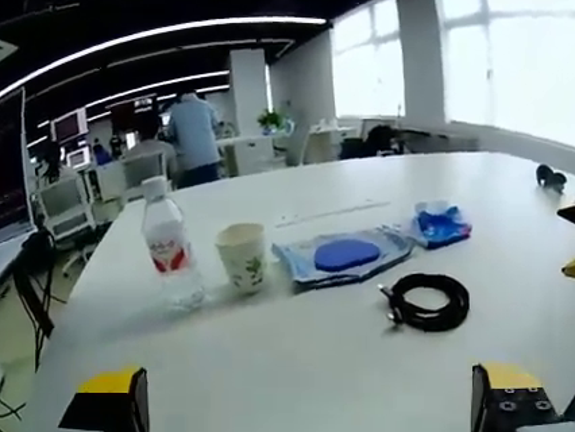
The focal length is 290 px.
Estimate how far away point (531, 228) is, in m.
0.497
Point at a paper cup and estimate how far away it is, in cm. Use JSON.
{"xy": [240, 245], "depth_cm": 34.4}
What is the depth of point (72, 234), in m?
2.069
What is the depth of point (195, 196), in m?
0.904
